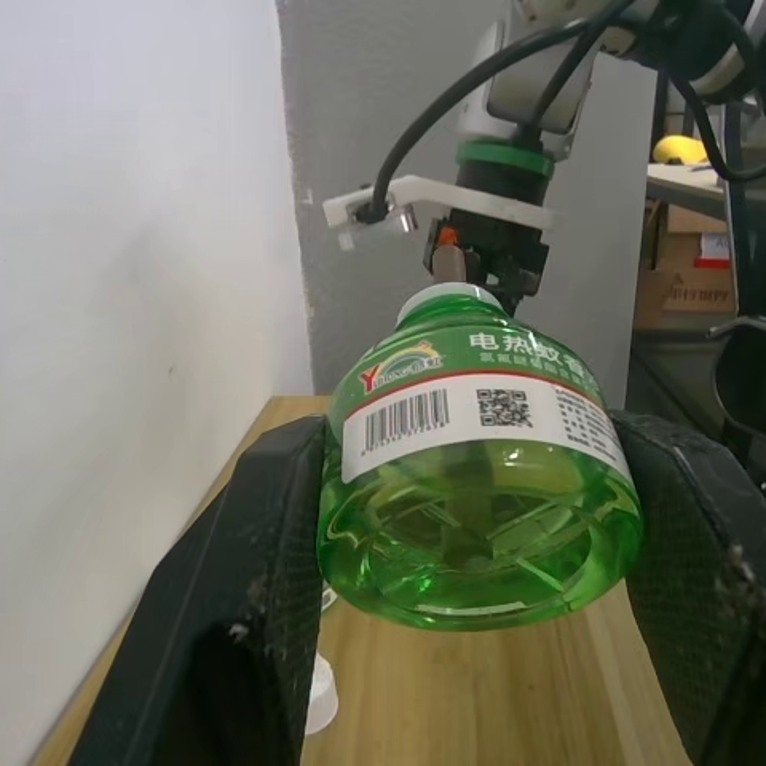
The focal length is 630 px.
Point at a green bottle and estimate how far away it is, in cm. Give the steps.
Pixel: (426, 525)
Edge pixels: (328, 444), (630, 474)
Apparent size = √((630 - 328)² + (474 - 444)²) = 303 px
True size ≈ 3.7 cm
Distance from the camera = focal length × true size / apparent size = 630 × 3.7 / 303 = 7.7 cm
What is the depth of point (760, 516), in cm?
6.4
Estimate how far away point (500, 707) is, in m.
0.266
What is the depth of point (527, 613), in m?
0.087
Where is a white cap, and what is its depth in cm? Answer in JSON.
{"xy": [452, 288], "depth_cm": 12.0}
